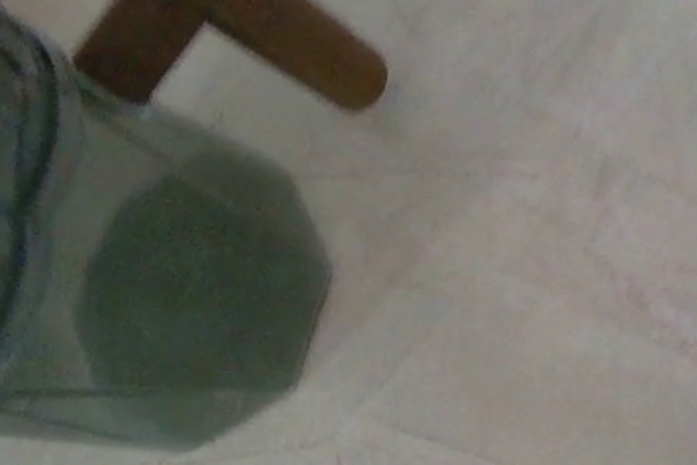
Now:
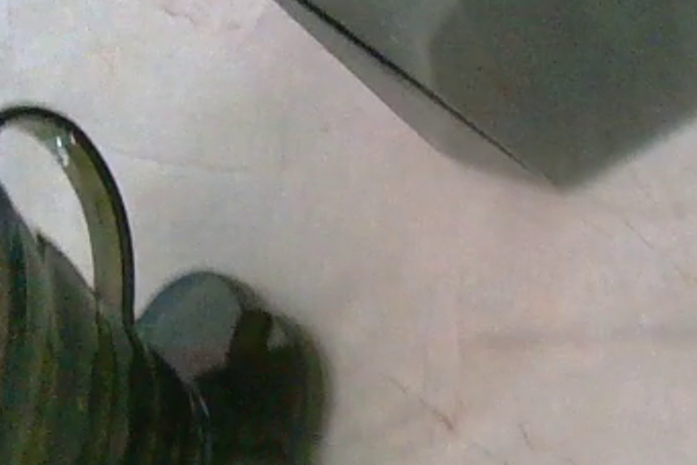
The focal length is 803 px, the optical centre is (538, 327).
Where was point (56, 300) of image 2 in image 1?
out of view
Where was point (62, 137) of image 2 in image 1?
out of view
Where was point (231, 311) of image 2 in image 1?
out of view
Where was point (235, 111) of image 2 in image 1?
out of view
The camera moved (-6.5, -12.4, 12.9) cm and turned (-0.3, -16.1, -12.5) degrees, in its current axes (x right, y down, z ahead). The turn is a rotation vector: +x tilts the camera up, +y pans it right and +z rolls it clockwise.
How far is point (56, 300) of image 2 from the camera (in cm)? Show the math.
Match in image 1: out of view, so can't triangulate
Depth by eye ~ 14.4 cm
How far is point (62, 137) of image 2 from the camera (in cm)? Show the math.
Match in image 1: out of view, so can't triangulate
Depth by eye ~ 18.6 cm
